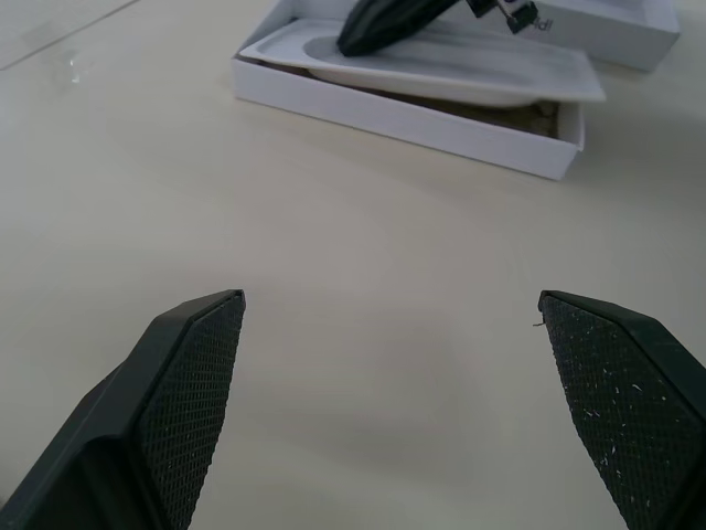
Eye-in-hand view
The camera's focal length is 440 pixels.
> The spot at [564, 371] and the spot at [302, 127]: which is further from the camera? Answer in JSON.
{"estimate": "spot at [302, 127]"}
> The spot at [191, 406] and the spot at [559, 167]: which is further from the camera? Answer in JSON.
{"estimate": "spot at [559, 167]"}
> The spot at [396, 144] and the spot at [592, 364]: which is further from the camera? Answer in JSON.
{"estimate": "spot at [396, 144]"}
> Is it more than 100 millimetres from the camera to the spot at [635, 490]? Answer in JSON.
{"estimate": false}
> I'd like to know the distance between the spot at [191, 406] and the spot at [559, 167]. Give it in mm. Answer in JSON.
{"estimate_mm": 219}
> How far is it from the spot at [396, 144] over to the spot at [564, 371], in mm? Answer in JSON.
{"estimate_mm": 176}
